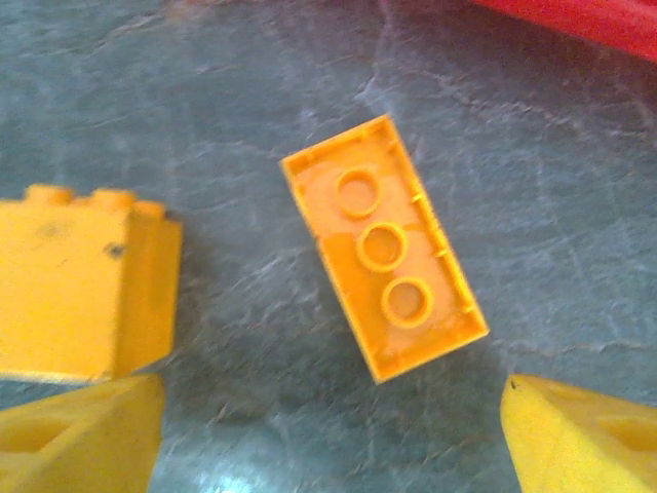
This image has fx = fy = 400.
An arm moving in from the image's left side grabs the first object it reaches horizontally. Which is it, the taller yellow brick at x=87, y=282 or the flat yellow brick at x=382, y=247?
The taller yellow brick
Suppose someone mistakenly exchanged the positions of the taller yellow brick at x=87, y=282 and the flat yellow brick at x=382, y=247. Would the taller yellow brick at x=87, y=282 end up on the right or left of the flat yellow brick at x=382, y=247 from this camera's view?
Right
